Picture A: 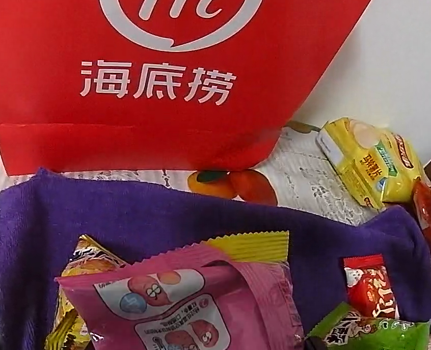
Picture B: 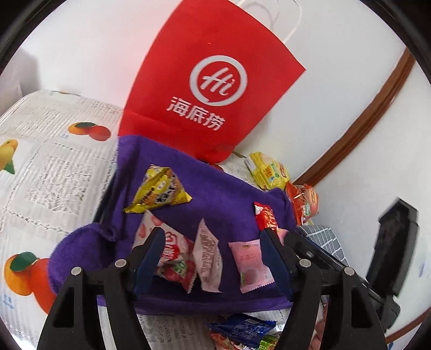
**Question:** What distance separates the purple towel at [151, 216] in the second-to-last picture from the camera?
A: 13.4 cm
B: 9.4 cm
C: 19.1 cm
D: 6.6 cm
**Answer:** C: 19.1 cm

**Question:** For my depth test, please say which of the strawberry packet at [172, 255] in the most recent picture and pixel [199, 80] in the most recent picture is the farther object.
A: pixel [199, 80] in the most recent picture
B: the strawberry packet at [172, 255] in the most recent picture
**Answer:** A: pixel [199, 80] in the most recent picture

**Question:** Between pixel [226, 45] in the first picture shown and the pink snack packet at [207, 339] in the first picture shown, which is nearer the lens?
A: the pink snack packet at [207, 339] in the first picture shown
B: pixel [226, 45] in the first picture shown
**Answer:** A: the pink snack packet at [207, 339] in the first picture shown

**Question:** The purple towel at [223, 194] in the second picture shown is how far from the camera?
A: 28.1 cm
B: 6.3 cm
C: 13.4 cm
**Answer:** A: 28.1 cm

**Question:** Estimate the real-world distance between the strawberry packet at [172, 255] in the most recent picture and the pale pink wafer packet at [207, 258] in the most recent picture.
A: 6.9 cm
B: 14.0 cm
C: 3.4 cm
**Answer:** C: 3.4 cm

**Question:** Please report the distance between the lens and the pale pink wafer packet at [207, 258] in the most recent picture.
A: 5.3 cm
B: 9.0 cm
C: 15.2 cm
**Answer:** C: 15.2 cm

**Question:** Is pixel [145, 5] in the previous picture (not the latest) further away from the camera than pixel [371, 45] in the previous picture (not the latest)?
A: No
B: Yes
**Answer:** A: No

